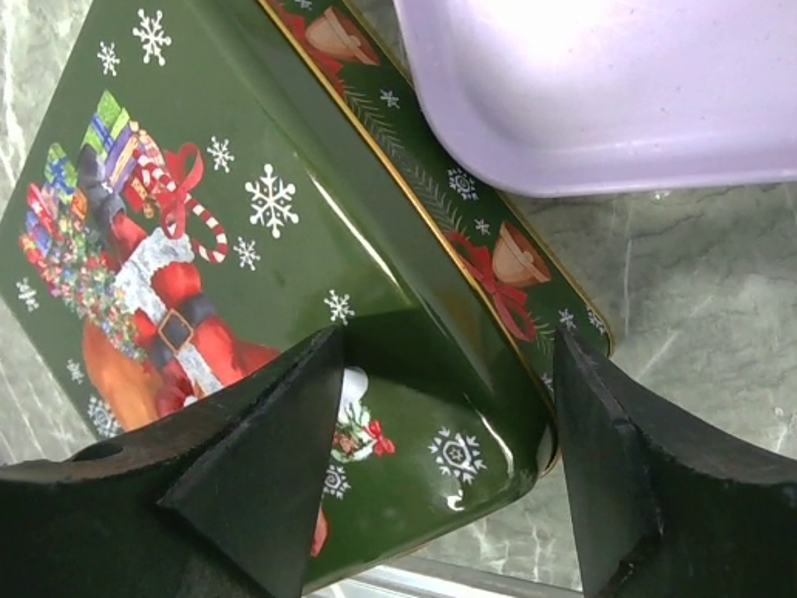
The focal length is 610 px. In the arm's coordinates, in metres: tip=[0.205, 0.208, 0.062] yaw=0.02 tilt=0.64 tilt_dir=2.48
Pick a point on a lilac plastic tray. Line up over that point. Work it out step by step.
Lilac plastic tray: at (598, 48)
Spot straight below the gripper: (446, 345)
Error right in the image ≈ 0.014 m
Error up in the image ≈ 0.064 m
Image right, in the arm's axes = (cos(yaw), sin(yaw)) = (cos(0.02), sin(0.02)) = (1.000, 0.020)
Image up, in the arm's axes = (-sin(yaw), cos(yaw)) = (-0.020, 1.000)
Move = error right · image right + error up · image up = 0.014 · (1.000, 0.020) + 0.064 · (-0.020, 1.000) = (0.013, 0.064) m
Goal = tip + move = (0.205, 0.208) + (0.013, 0.064) = (0.218, 0.272) m
Length of the move = √(0.013² + 0.064²) = 0.065 m
Lined up already (within 0.02 m)? 0.065 ≥ 0.02, so no
